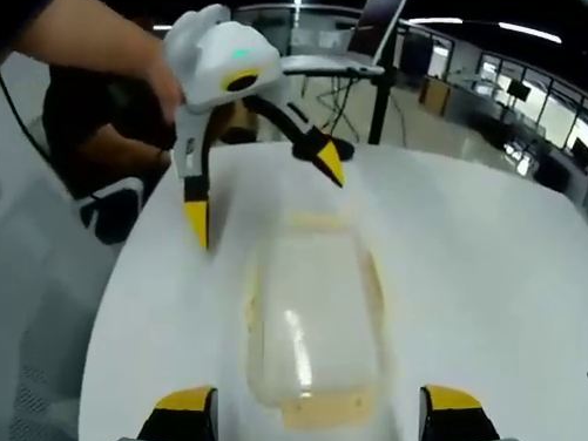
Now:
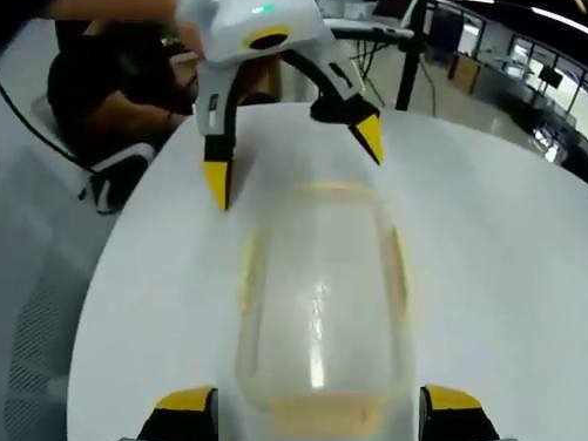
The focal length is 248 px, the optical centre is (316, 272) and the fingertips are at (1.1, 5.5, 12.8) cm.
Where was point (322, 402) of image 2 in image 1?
[319, 395]
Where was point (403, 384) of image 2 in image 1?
[389, 375]
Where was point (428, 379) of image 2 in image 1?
[426, 379]
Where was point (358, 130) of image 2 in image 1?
[322, 161]
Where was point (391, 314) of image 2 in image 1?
[372, 323]
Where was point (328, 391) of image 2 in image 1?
[325, 385]
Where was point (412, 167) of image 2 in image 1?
[384, 196]
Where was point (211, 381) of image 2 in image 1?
[211, 382]
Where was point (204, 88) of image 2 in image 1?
[182, 132]
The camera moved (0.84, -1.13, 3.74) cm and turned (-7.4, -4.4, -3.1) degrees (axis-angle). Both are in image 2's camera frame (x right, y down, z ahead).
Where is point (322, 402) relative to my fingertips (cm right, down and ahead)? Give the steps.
In image 1: (319, 395)
Lens distortion: large, but it has little effect on this depth
With the camera's turn undone = (319, 395) rotated by (7.4, 4.4, 3.1) degrees = (332, 358)
Shift in y = 358 − 402 = -44 px
Pixels from centre = 358 − 272 = 86 px
Depth = (focal length × move down − pixels from centre × move ahead) / shift = (248 × (-1.13) − 86 × 3.74) / (-44) = (-280.24 − 321.64) / (-44) = -601.88 / (-44) = 13.7 cm
Right of the camera ≈ 0.3 cm
Down from the camera ≈ 8.0 cm
From the fingertips = (right, down, depth) − fingertips = (0.3, 8.0, 13.7) − (1.1, 5.5, 12.8) = (-0.8, 2.5, 0.9) cm
Between the fingers? no
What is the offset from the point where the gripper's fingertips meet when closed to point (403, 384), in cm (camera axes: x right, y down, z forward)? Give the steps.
In image 1: (389, 375)
Lens distortion: large, but it has little effect on this depth
With the camera's turn undone = (389, 375) rotated by (7.4, 4.4, 3.1) degrees = (402, 345)
Shift in y = 345 − 384 = -39 px
Pixels from centre = 345 − 272 = 73 px
Depth = (focal length × move down − pixels from centre × move ahead) / shift = (248 × (-1.13) − 73 × 3.74) / (-39) = (-280.24 − 273.02) / (-39) = -553.26 / (-39) = 14.2 cm
Right of the camera ≈ 5.6 cm
Down from the camera ≈ 7.2 cm
From the fingertips = (right, down, depth) − fingertips = (5.6, 7.2, 14.2) − (1.1, 5.5, 12.8) = (4.5, 1.7, 1.4) cm
Between the fingers? maybe
